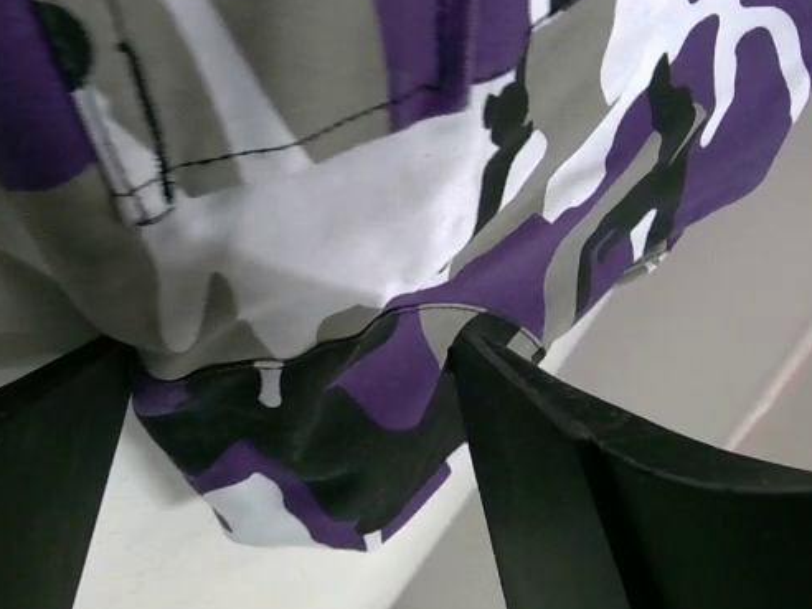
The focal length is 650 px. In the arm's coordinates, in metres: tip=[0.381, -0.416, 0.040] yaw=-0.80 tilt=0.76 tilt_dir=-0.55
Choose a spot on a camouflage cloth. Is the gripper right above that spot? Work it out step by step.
Camouflage cloth: at (309, 122)
Spot straight below the gripper: (286, 343)
Offset right in the image ≈ -0.001 m
Offset up in the image ≈ 0.061 m
Image right, in the arm's axes = (cos(yaw), sin(yaw)) = (cos(-0.80), sin(-0.80)) = (0.697, -0.717)
Image up, in the arm's axes = (-sin(yaw), cos(yaw)) = (0.717, 0.697)
Move = offset right × image right + offset up × image up = -0.001 × (0.697, -0.717) + 0.061 × (0.717, 0.697) = (0.043, 0.043) m
Target = tip + move = (0.381, -0.416) + (0.043, 0.043) = (0.424, -0.373) m
Distance to move = √(0.043² + 0.043²) = 0.061 m
Lined up (within 0.02 m)? 0.061 ≥ 0.02, so no
